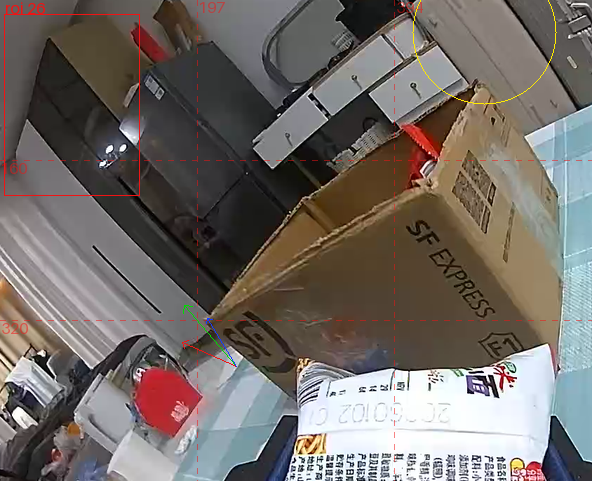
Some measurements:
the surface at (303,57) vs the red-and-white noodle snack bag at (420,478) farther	surface at (303,57)
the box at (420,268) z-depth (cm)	16.7
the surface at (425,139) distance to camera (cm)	25.2
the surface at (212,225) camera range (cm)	255.1
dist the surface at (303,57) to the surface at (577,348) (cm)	230.7
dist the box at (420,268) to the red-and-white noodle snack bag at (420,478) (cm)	10.3
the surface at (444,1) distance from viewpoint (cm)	133.4
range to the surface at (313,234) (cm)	37.4
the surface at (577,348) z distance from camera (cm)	15.8
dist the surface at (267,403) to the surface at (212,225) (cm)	223.1
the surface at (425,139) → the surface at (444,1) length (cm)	141.8
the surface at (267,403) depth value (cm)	38.5
